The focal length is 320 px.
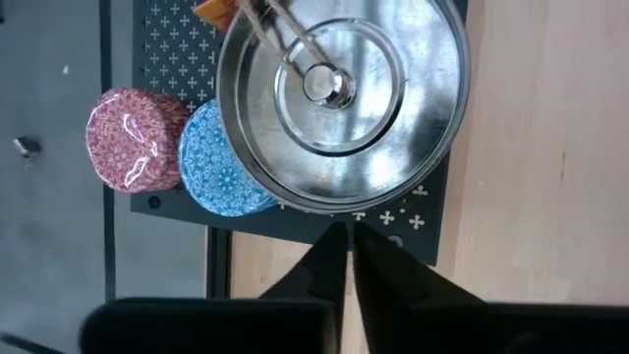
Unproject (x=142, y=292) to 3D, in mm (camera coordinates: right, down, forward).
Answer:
(-837, 539, 1515)

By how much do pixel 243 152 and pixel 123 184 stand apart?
9.1 centimetres

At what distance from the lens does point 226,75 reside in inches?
5.72

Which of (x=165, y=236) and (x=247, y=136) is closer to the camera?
(x=247, y=136)

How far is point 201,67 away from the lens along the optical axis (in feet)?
0.696

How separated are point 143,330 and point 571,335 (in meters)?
0.048

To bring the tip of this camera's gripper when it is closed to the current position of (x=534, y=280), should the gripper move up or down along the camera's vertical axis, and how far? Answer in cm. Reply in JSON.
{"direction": "down", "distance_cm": 7.0}

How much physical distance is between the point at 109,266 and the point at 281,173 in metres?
1.815

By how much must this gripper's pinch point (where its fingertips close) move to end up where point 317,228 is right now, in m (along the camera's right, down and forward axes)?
(-0.010, 0.010, 0.085)

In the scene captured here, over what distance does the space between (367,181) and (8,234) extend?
246.4 centimetres

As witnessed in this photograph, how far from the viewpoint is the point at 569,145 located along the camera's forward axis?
10.34 inches

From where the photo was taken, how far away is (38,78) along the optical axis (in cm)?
163.9

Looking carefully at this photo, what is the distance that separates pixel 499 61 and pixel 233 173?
252 mm

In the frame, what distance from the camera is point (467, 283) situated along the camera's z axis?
295mm

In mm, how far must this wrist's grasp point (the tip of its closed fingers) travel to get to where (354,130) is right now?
50

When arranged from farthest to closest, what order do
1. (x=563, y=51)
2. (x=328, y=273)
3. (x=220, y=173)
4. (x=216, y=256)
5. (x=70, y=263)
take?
(x=70, y=263) > (x=216, y=256) > (x=563, y=51) > (x=220, y=173) > (x=328, y=273)

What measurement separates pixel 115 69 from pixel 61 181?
679mm

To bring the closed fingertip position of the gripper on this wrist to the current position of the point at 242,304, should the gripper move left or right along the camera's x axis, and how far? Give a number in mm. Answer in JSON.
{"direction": "left", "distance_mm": 18}

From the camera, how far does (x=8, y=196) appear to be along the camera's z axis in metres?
1.783

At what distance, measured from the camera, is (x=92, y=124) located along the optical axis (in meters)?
0.190

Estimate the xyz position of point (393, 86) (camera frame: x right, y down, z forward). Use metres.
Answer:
(0.031, -0.039, 0.131)

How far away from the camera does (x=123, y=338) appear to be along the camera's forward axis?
0.036 metres

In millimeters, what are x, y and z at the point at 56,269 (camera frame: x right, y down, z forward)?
(-1410, 485, 1702)

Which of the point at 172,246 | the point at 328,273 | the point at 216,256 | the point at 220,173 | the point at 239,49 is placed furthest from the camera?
the point at 172,246

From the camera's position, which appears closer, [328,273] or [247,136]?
[328,273]

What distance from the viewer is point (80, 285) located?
1656mm

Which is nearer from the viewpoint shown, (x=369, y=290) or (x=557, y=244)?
(x=369, y=290)
